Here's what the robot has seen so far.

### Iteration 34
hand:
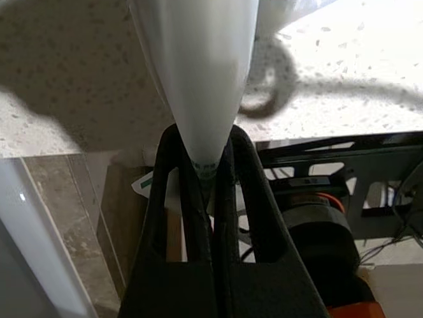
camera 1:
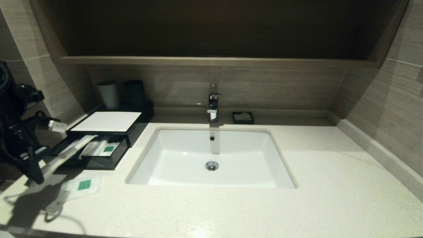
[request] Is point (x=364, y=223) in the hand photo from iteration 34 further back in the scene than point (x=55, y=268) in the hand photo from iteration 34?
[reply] no
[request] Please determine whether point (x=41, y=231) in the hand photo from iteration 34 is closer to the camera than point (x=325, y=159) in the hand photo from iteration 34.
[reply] no

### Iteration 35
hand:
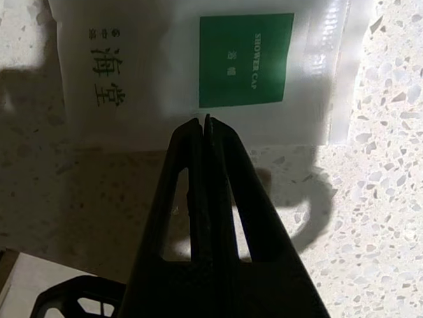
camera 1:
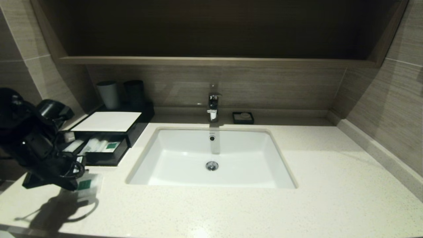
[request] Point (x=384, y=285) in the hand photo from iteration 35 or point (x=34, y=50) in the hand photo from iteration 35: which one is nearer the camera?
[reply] point (x=34, y=50) in the hand photo from iteration 35

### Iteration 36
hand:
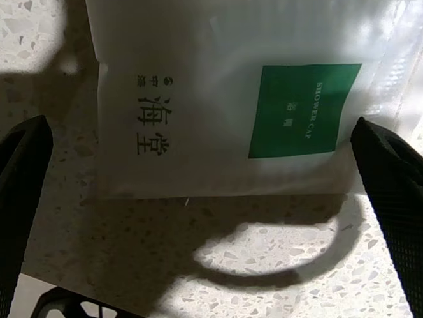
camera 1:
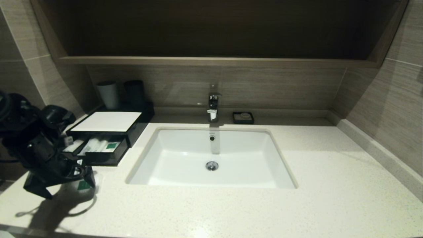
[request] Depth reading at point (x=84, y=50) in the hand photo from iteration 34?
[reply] about 17.8 cm
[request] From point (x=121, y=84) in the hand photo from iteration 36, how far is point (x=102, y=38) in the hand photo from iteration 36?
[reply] about 1.4 cm
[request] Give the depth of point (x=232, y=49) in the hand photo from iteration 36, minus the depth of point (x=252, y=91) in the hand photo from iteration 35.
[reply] -2.7 cm
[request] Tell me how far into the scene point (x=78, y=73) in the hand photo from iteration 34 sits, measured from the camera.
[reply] about 18.6 cm
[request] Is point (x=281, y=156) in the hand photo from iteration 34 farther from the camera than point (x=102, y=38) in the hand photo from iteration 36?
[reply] yes
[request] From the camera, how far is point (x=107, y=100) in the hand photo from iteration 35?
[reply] about 13.4 cm
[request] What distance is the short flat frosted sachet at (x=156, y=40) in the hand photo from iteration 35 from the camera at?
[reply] about 12.7 cm
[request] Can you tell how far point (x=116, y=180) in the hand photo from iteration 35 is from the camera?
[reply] about 15.8 cm
